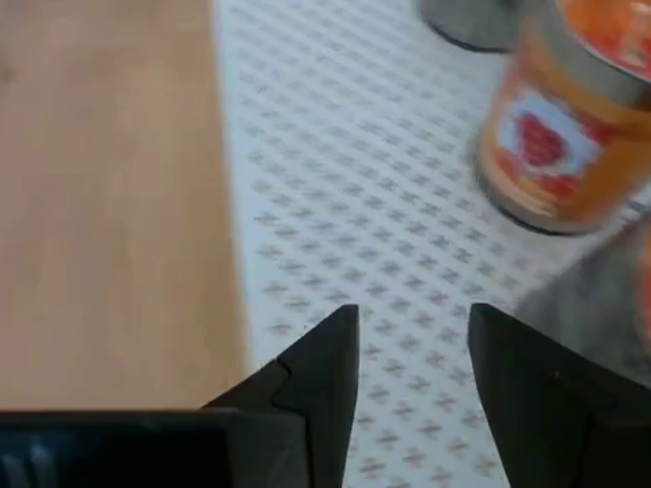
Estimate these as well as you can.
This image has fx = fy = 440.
Prompt: Give me the direct distance from the surface at 426,37 to the surface at 421,399. (Unit: centimetres) Answer in a sentence.
Response: The segment joining the surface at 426,37 and the surface at 421,399 has a length of 18.5 centimetres.

Prompt: please estimate depth for the surface at 426,37
(Unit: centimetres) Answer in a sentence.
Response: From the look of it, the surface at 426,37 is 23.2 centimetres from the camera.

Prompt: what is distance of the surface at 99,152 to the camera
(Unit: centimetres) Answer in a sentence.
Response: The photo places the surface at 99,152 at a depth of 37.4 centimetres.

